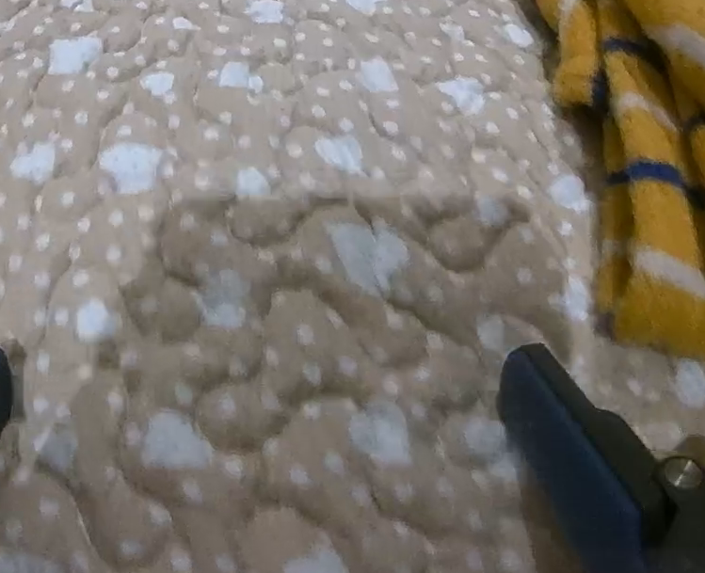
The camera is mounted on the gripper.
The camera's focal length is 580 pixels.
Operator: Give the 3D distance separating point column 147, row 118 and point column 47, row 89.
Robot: About 32 mm
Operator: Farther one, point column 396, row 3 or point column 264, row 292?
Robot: Point column 396, row 3
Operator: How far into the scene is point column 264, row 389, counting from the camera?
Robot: About 112 mm
